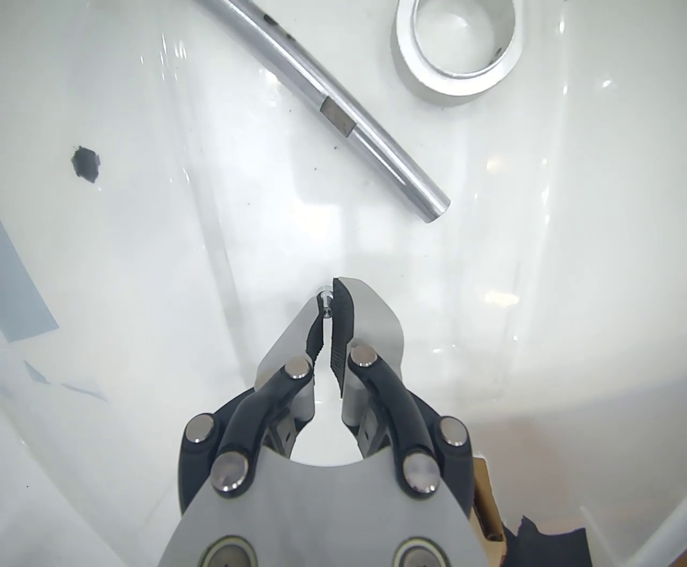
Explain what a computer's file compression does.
It encodes data more compactly so that files take up less storage space.
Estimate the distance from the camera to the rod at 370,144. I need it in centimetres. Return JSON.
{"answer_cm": 11.2}
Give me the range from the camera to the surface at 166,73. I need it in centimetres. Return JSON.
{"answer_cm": 11.2}
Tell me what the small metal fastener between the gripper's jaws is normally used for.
A fastener like that is normally used to hold parts together.
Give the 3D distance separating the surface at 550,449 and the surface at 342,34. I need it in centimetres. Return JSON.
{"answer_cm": 30.0}
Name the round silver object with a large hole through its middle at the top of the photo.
A metal ring or collar
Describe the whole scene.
A two-fingered gripper with grey plates and black linkages reaches over a glossy white surface, with a small metal fastener between its fingertips. Beyond it lie a long silver metal tube and a thick silver ring. There is a dark spot on the left and some brown cardboard and a black scrap near the lower right.
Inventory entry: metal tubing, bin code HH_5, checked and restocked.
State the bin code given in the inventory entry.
HH_5
